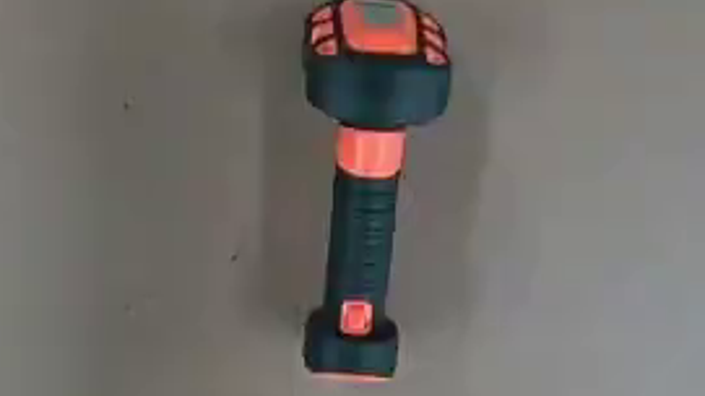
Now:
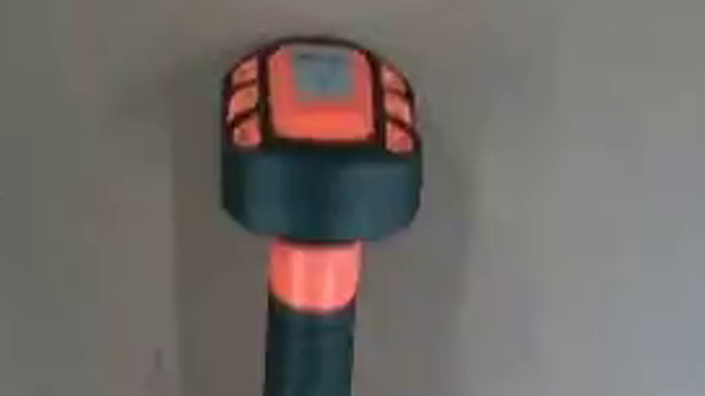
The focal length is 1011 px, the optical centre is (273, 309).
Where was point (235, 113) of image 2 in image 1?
[316, 38]
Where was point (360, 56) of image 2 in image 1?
[407, 6]
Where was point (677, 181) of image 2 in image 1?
[643, 109]
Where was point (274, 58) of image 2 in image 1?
[344, 5]
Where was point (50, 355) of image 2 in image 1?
[164, 228]
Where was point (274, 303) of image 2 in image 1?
[339, 173]
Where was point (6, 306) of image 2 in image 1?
[133, 189]
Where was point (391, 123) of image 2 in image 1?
[430, 47]
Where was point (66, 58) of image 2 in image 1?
[189, 3]
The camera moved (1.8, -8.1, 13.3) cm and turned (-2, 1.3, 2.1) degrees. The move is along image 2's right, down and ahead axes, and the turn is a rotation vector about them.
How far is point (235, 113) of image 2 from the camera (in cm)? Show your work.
Match in image 1: (316, 38)
Lens distortion: small
With the camera's turn undone = (316, 38) rotated by (2, -1.3, -2.1) degrees = (283, -1)
Shift in y = -1 - 113 = -114 px
Pixels from centre = -1 - 309 = -310 px
Depth = (focal length * move down - pixels from centre * move ahead) / shift = (1011 * (-8.1) - (-310) * 13.3) / (-114) = (-8189.1 - (-4123)) / (-114) = -4066.1 / (-114) = 35.7 cm
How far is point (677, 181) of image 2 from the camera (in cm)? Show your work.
Match in image 1: (643, 109)
Lens distortion: small
With the camera's turn undone = (643, 109) rotated by (2, -1.3, -2.1) degrees = (612, 61)
Shift in y = 61 - 181 = -120 px
Pixels from centre = 61 - 309 = -248 px
Depth = (focal length * move down - pixels from centre * move ahead) / shift = (1011 * (-8.1) - (-248) * 13.3) / (-120) = (-8189.1 - (-3298.4)) / (-120) = -4890.7 / (-120) = 40.8 cm
